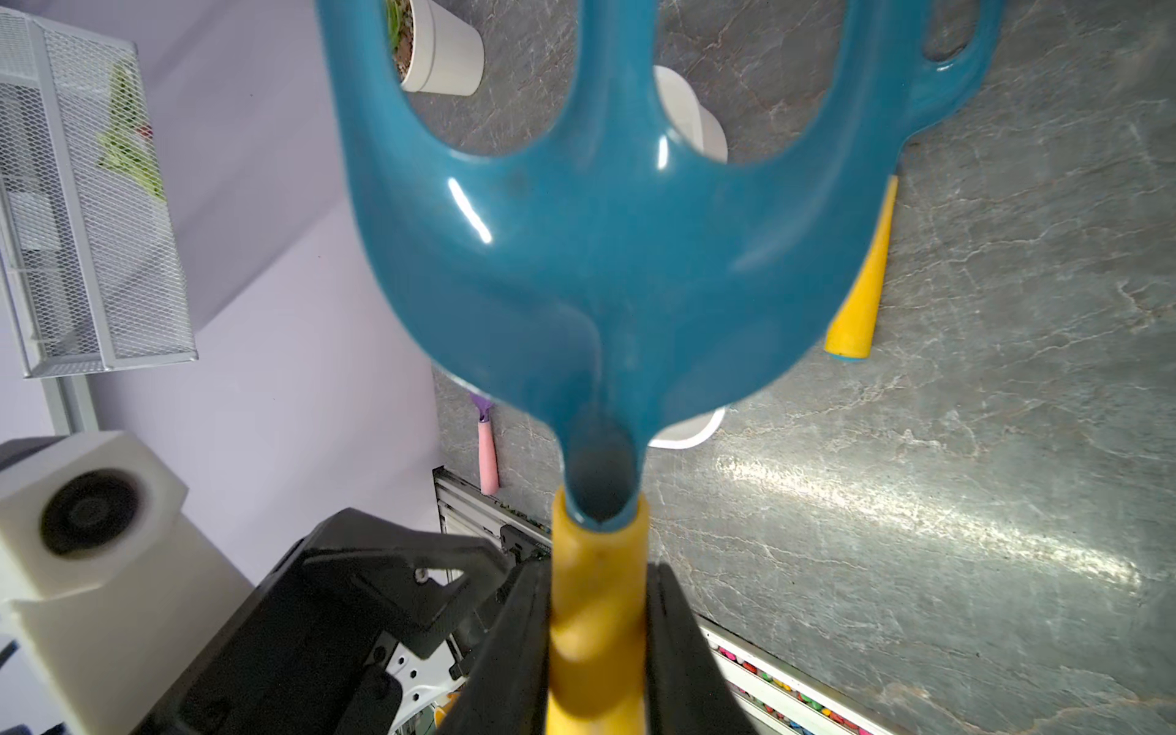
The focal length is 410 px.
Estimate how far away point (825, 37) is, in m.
0.253
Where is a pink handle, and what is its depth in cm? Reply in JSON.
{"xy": [487, 460], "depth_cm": 57.3}
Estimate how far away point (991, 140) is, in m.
0.213
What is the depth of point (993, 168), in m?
0.214
